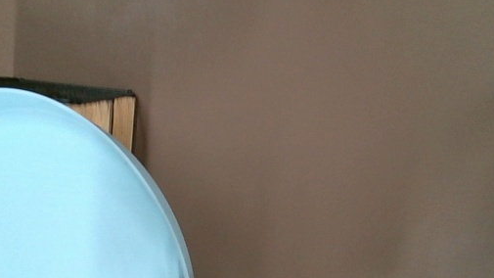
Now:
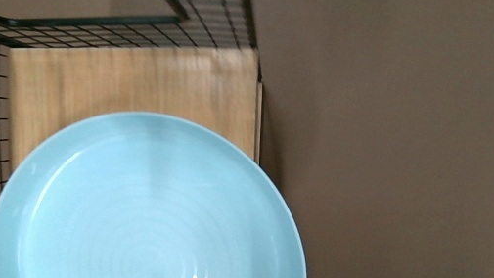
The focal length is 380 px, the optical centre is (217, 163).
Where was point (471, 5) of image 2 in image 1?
[281, 52]
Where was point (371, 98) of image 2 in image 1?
[212, 110]
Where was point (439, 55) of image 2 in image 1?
[259, 84]
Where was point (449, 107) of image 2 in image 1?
[264, 120]
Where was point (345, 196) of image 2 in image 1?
[192, 178]
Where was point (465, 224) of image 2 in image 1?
[270, 200]
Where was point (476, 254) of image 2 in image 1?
[276, 220]
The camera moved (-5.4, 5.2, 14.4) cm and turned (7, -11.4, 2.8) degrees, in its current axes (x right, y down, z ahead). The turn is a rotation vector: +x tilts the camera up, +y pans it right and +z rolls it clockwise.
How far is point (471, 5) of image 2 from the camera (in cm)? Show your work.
In image 1: (281, 52)
Lens distortion: small
With the camera's turn undone = (281, 52) rotated by (-7, 11.4, -2.8) degrees = (355, 92)
Parallax in x = 355 - 471 = -116 px
Pixels from centre = 355 - 217 = 138 px
Depth = (focal length * move right - pixels from centre * move ahead) / parallax = (380 * (-5.4) - 138 * 14.4) / (-116) = (-2052 - 1987.2) / (-116) = -4039.2 / (-116) = 34.8 cm
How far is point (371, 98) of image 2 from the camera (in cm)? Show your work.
In image 1: (212, 110)
Lens distortion: small
With the camera's turn undone = (212, 110) rotated by (-7, 11.4, -2.8) degrees = (287, 155)
Parallax in x = 287 - 371 = -84 px
Pixels from centre = 287 - 217 = 70 px
Depth = (focal length * move right - pixels from centre * move ahead) / parallax = (380 * (-5.4) - 70 * 14.4) / (-84) = (-2052 - 1008) / (-84) = -3060 / (-84) = 36.4 cm
